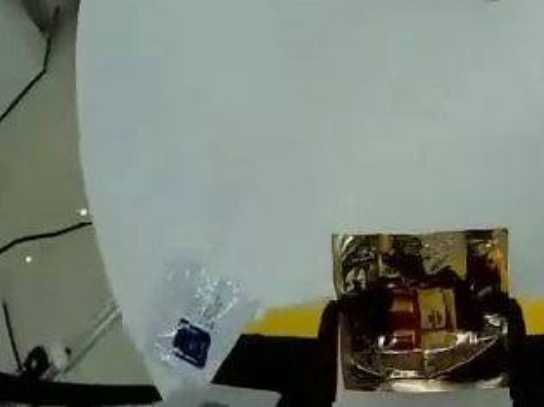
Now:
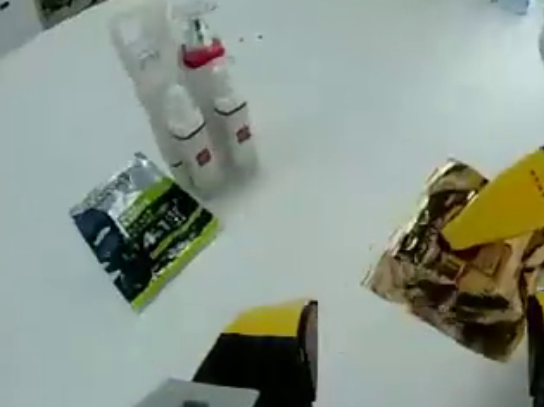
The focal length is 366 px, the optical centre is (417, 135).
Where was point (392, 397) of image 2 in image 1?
out of view
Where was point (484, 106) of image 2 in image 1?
out of view
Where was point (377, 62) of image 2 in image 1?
out of view
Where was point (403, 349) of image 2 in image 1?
out of view
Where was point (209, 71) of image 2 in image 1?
out of view
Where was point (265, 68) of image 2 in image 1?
out of view
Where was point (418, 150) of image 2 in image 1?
out of view
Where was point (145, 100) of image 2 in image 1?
out of view
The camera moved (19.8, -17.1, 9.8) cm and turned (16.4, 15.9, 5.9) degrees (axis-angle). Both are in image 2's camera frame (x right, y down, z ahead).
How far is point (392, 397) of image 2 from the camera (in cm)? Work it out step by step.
Same point in image 1: out of view, so can't triangulate
Estimated depth ≈ 20.5 cm
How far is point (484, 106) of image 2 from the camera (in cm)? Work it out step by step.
Same point in image 1: out of view, so can't triangulate
Estimated depth ≈ 48.9 cm
